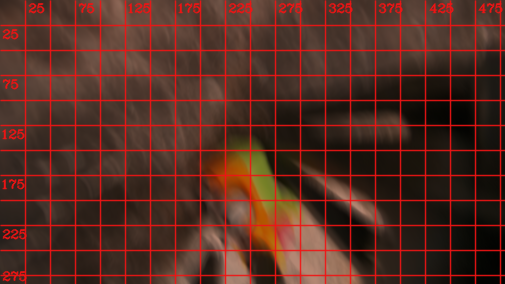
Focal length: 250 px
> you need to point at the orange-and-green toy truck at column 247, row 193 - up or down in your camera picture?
Up.
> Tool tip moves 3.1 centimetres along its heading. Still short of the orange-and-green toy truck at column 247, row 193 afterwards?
No.
